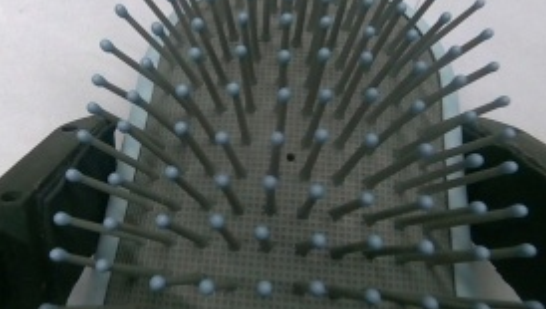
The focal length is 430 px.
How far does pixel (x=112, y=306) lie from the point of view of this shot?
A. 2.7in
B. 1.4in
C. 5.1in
A. 2.7in
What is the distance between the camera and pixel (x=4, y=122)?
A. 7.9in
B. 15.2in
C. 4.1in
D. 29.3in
C. 4.1in
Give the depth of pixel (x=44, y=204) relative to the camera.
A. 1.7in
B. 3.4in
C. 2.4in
C. 2.4in
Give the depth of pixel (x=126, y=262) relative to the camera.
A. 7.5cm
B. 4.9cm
A. 7.5cm
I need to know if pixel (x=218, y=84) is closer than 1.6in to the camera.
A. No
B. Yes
A. No
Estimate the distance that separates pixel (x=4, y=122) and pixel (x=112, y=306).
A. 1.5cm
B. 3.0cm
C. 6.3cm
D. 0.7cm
C. 6.3cm
